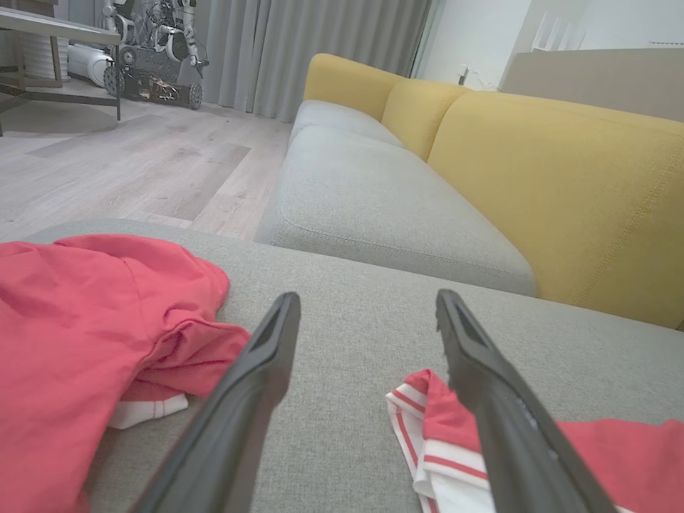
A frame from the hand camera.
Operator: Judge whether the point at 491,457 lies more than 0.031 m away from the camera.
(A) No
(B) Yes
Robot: B
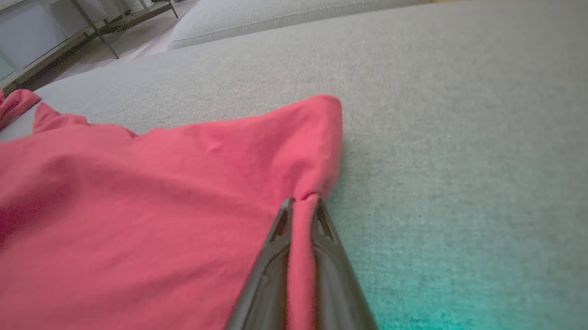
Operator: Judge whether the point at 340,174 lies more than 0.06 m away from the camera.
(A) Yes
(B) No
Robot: A
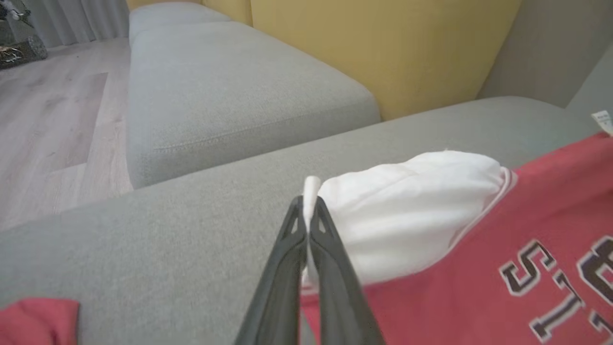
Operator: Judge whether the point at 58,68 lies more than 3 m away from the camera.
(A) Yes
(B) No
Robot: B
